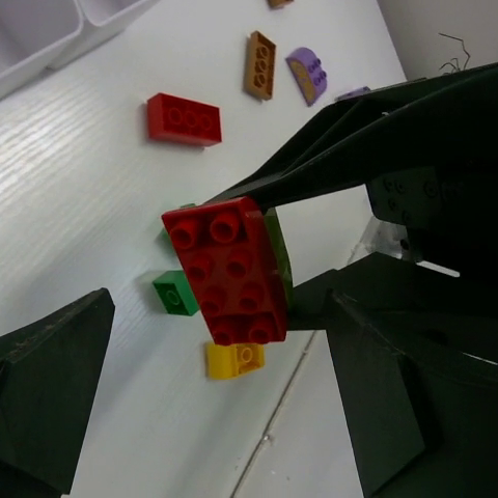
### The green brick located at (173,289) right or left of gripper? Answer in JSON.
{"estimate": "left"}

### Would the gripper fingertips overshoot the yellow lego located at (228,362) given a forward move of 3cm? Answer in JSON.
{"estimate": false}

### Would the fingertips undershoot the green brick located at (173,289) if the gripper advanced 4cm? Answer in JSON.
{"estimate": true}

